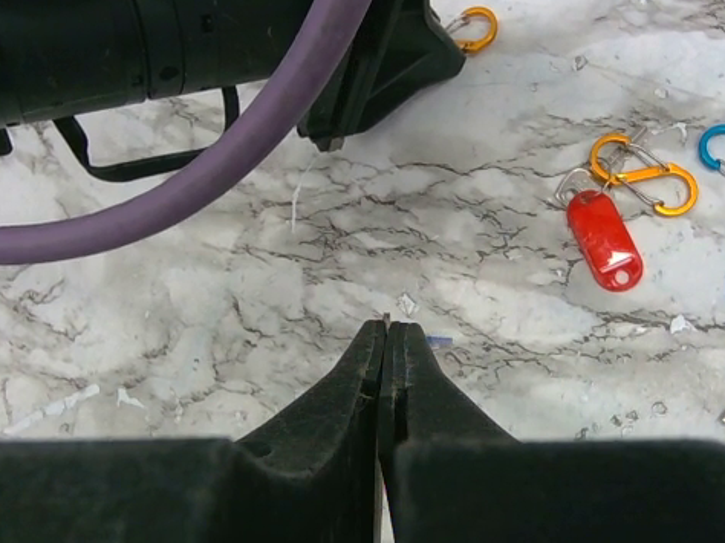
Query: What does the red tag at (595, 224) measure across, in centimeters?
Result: The red tag at (595, 224) is approximately 2.2 centimeters in width.
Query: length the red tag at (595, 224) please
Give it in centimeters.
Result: In real life, the red tag at (595, 224) is about 4.8 centimeters long.
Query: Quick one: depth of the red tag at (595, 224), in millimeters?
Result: In this image, the depth of the red tag at (595, 224) is roughly 273 millimeters.
